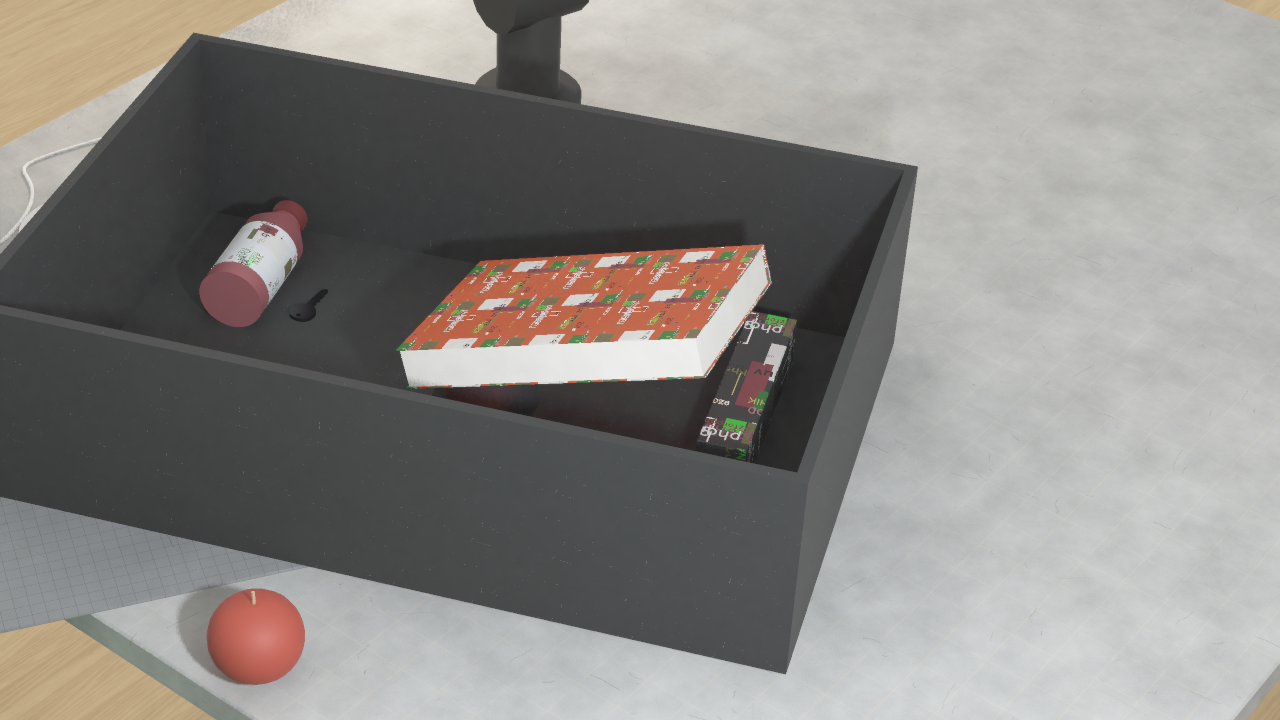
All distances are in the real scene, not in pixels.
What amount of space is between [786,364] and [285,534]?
0.43m

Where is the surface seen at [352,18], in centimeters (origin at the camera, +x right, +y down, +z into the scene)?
(-27.9, -33.1, 236.9)

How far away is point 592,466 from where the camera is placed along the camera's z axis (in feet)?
5.28

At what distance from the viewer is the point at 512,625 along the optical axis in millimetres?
1701

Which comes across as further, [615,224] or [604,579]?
[615,224]

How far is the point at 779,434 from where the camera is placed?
73.84 inches

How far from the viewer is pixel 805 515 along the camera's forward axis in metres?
1.59

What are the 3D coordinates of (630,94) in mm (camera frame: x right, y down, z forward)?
(-9, -248, 2279)

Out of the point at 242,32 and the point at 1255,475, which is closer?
the point at 1255,475

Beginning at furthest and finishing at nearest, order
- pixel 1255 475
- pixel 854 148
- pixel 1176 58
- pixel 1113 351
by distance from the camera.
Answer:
pixel 1176 58 → pixel 854 148 → pixel 1113 351 → pixel 1255 475

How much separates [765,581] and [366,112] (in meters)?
0.58

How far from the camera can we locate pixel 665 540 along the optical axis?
163.0 cm

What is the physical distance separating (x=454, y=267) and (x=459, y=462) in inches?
16.58

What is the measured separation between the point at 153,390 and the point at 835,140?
78.7 cm

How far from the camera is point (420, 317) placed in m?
1.97

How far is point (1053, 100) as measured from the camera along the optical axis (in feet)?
7.57

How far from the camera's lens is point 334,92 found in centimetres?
197.6
